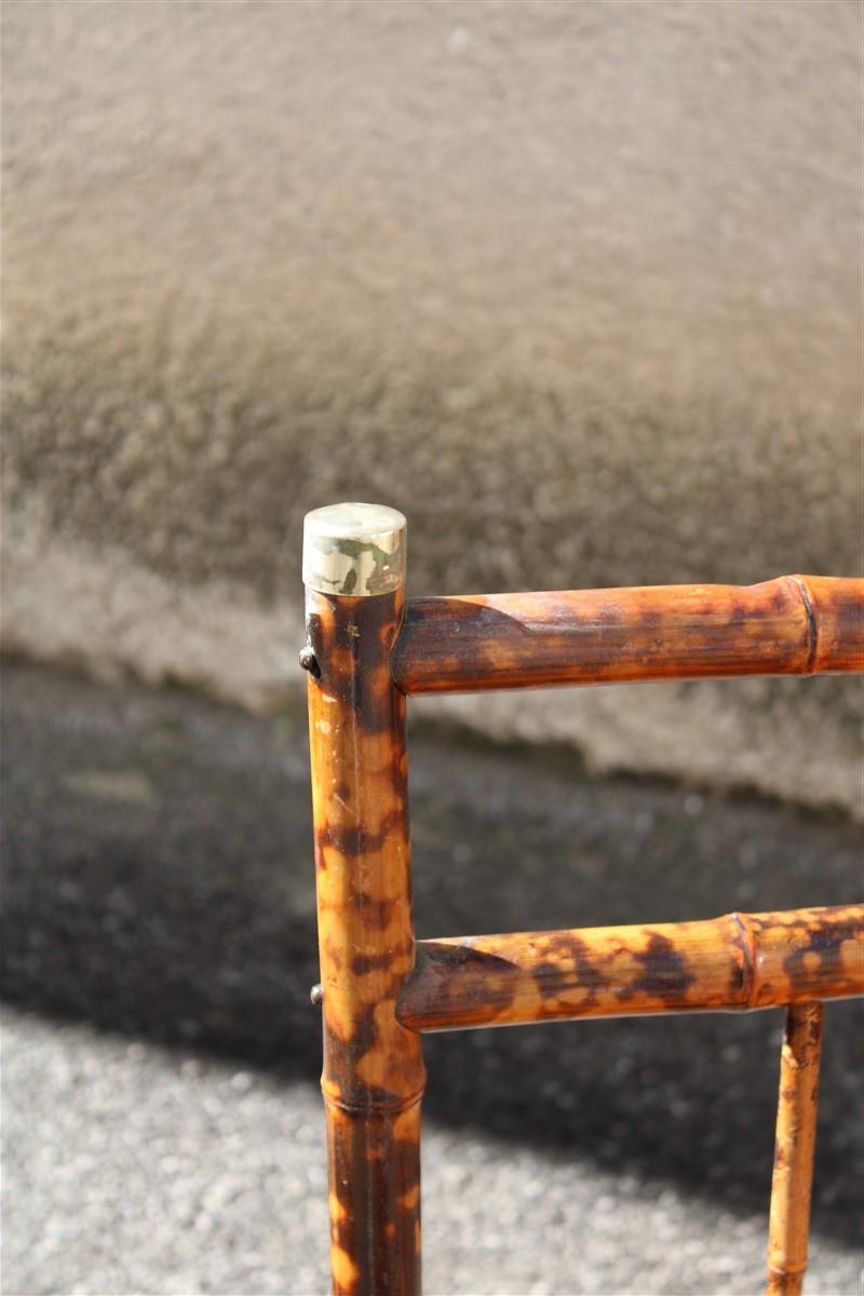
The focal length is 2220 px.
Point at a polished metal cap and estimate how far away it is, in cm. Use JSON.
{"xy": [354, 550], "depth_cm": 58.6}
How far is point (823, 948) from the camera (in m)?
0.65
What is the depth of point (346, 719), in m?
0.61
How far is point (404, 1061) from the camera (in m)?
0.65
